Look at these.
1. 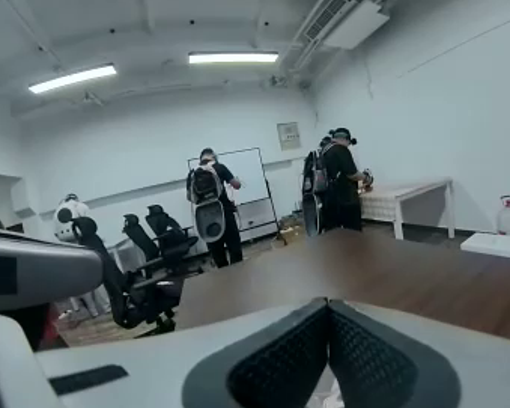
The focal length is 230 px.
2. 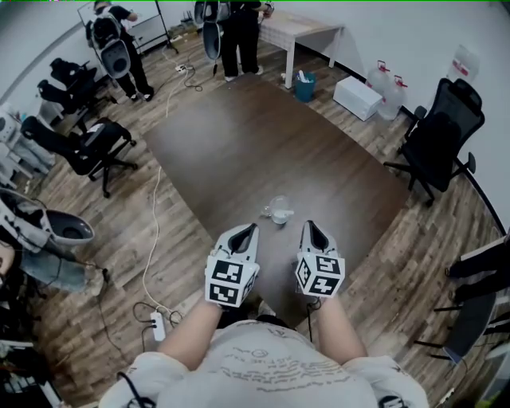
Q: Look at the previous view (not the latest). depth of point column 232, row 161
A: 4.18 m.
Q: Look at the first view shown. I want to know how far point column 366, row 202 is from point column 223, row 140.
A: 3.30 m.
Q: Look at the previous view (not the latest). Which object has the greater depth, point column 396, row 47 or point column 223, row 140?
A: Point column 223, row 140.
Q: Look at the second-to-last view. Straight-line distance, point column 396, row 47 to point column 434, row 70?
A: 0.75 m.
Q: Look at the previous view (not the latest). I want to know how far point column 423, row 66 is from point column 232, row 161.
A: 3.38 m.
